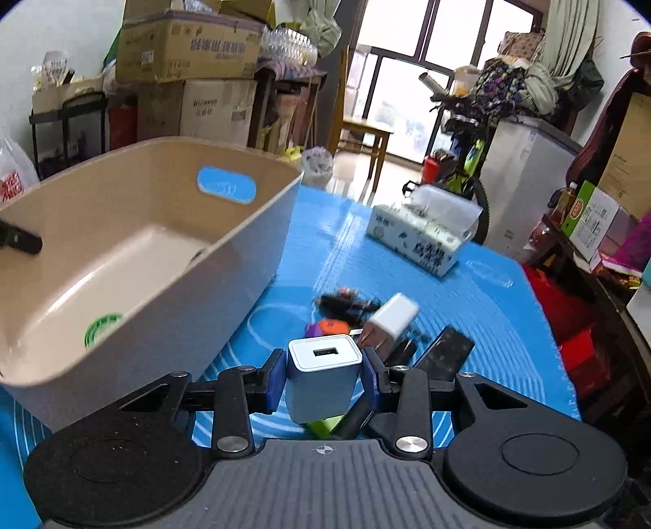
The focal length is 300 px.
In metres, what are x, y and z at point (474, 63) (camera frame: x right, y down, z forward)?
(1.452, -2.159, 2.085)

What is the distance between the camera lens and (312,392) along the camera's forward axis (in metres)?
0.127

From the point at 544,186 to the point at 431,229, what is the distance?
1120 mm

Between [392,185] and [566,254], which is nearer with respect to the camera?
[566,254]

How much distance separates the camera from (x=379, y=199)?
1943mm

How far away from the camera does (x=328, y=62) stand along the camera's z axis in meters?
1.577

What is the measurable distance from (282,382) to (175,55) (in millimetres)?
936

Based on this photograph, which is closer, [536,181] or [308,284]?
[308,284]

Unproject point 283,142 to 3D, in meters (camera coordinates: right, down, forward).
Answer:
(-0.227, -0.802, 1.552)

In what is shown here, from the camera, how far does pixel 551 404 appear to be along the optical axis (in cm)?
25.4

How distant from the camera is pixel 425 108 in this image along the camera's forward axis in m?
2.543

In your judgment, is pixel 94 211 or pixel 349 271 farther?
pixel 349 271

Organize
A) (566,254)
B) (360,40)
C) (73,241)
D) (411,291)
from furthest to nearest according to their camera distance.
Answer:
(360,40) > (566,254) > (411,291) > (73,241)

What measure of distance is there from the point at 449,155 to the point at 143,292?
6.795 feet

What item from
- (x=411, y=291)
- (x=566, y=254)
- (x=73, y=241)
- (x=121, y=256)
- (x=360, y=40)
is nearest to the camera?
(x=73, y=241)

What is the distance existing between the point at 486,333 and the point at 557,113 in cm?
198.9

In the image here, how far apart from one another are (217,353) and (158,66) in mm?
847

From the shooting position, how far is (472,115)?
3.479ft

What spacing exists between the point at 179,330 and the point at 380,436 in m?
0.151

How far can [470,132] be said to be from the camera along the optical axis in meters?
0.704

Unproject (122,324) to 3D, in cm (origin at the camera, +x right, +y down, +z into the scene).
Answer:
(-7.6, 1.4, 9.7)

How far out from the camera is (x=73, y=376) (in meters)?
0.078

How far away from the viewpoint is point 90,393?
0.294ft
